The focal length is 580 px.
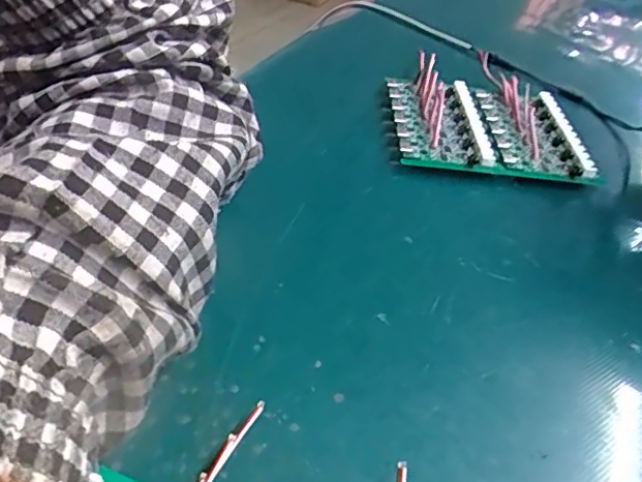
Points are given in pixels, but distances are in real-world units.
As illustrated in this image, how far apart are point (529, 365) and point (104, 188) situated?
18.2 cm

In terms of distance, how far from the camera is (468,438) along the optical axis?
0.218 meters

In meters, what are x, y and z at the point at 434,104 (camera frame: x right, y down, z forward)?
(0.075, -0.090, 0.384)

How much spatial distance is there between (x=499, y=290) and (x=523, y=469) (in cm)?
9.2

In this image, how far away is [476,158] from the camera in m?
0.339

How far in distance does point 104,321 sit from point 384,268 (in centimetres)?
15.8

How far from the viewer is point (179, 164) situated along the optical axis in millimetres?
194

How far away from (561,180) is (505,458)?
191mm

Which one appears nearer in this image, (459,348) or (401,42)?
(459,348)

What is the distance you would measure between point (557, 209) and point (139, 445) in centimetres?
25.6

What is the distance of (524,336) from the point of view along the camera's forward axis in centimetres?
25.9

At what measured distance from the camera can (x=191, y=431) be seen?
8.14 inches

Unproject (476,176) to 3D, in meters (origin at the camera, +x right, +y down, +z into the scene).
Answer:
(0.092, -0.038, 0.345)

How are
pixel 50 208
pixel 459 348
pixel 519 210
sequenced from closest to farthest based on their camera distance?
pixel 50 208
pixel 459 348
pixel 519 210

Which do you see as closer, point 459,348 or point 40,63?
point 40,63

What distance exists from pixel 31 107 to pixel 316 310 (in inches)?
5.58

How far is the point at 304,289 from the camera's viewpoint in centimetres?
26.6

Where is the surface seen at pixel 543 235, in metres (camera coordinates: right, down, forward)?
(0.119, -0.003, 0.313)

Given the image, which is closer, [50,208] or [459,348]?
[50,208]

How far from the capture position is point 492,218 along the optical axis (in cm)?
32.4

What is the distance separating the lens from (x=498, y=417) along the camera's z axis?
0.225 metres

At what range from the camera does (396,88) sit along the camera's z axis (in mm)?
399

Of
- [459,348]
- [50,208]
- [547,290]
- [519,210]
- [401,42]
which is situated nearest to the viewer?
[50,208]
